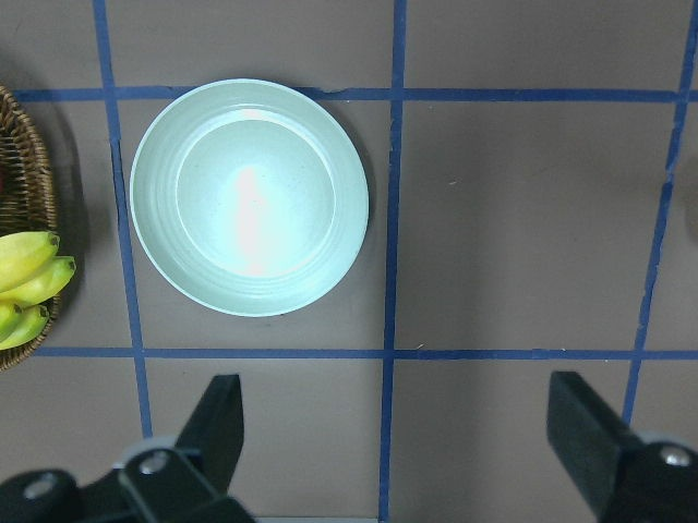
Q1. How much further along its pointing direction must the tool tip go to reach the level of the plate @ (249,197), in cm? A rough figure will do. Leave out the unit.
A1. 29

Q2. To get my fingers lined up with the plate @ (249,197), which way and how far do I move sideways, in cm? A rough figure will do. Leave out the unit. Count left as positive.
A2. +11

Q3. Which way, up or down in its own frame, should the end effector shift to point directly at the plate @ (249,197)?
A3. up

